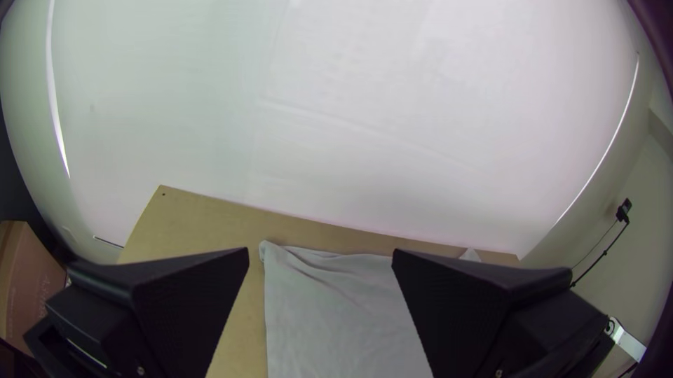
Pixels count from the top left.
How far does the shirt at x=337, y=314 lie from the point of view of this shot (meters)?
Roughly 0.392 m from the viewpoint.

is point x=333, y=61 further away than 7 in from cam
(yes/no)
Yes

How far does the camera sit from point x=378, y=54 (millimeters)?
Close to 326 mm.

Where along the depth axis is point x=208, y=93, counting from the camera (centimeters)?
Estimated at 35.0 cm.

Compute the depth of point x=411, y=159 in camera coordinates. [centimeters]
That's 46.2 cm.

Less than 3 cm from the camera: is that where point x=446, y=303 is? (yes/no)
No

